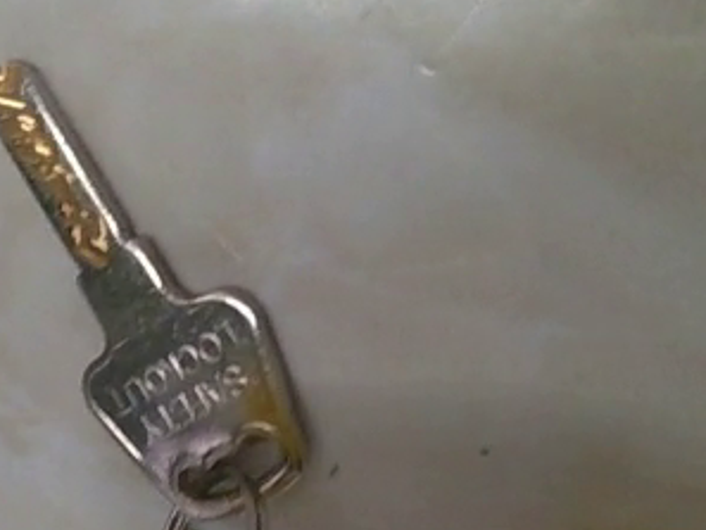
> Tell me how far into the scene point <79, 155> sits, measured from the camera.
~9.6 cm
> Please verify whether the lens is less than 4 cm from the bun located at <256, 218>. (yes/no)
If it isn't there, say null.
null
